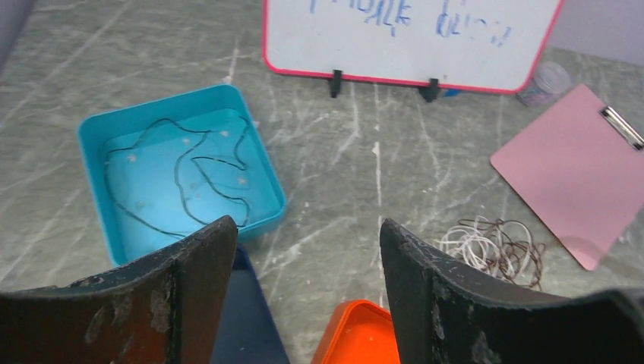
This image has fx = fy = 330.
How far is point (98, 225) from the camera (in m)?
0.373
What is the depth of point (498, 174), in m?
0.509
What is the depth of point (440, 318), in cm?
7.5
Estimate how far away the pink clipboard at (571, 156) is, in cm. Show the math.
Actual size ≈ 21.7 cm
Edges: (538, 119), (630, 222)
Apparent size = √((630 - 538)² + (222 - 119)²) = 138 px
Depth = focal length × actual size / apparent size = 330 × 21.7 / 138 = 51.9 cm
